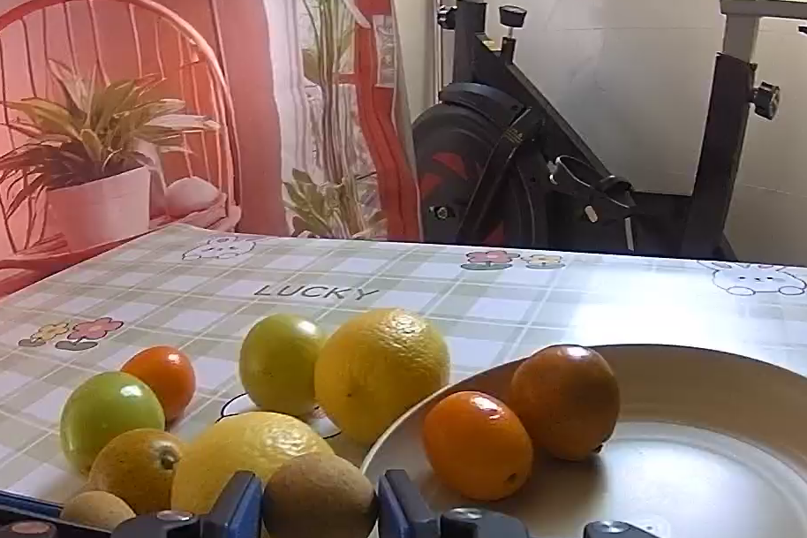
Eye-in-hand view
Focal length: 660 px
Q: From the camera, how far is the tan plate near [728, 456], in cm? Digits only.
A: 21.1
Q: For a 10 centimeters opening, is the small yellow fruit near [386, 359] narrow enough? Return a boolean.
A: True
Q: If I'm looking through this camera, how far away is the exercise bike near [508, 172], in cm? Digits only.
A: 118.8
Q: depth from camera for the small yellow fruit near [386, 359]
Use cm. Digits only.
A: 25.2
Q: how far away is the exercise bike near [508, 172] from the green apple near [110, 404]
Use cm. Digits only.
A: 107.7
